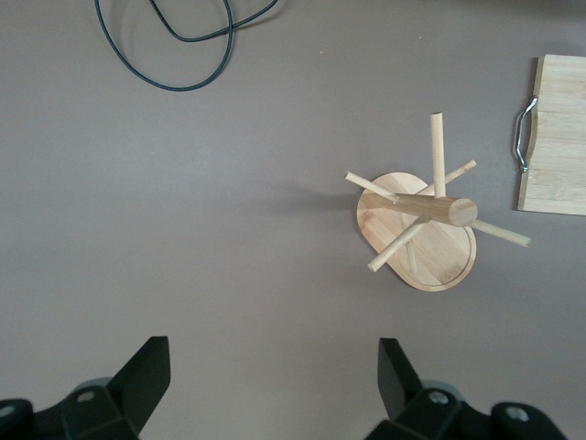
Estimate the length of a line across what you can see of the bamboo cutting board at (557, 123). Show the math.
True span ≈ 23.8 cm
Endpoints: (551, 211), (563, 56)
Span in the image = √((563 - 551)² + (211 - 56)²) = 155 px
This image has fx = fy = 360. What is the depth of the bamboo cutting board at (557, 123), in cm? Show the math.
Depth = focal length × true span / span in the image = 360 × 23.8 / 155 = 55.3 cm
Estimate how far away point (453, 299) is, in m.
0.596
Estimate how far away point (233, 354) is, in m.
0.611
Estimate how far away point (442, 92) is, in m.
0.563
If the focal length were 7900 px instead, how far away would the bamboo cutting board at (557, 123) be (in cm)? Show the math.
Depth = focal length × true span / span in the image = 7900 × 23.8 / 155 = 1213.0 cm
